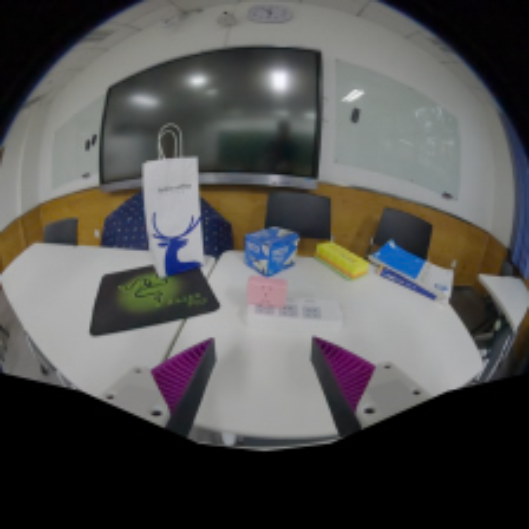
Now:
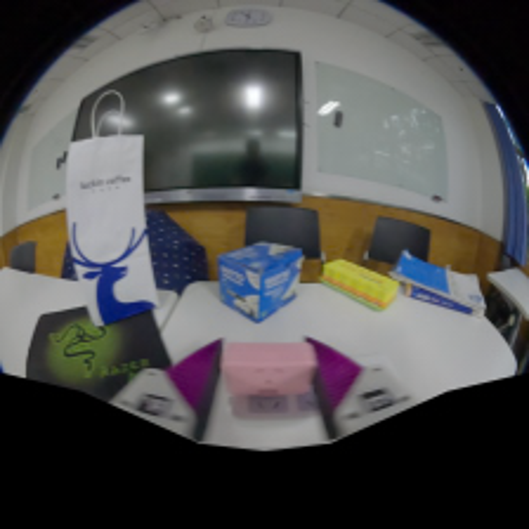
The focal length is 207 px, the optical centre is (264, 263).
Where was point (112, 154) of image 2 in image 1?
[177, 169]
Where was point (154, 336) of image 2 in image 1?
[202, 282]
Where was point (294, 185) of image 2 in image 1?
[311, 174]
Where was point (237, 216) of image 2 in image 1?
[260, 197]
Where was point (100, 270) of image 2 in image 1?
[169, 241]
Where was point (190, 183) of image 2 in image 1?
[216, 167]
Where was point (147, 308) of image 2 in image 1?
[196, 266]
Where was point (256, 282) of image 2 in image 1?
[266, 251]
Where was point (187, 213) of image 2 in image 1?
[216, 193]
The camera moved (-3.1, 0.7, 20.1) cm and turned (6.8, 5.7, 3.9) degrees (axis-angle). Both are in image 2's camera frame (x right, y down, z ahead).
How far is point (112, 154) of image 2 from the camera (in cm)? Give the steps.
Same point in image 1: (177, 169)
Lens distortion: too large to triangulate
Depth by eye ~ 19.7 cm
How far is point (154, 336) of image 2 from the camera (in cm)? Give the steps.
Same point in image 1: (202, 282)
Lens distortion: too large to triangulate
Depth by eye ~ 25.1 cm
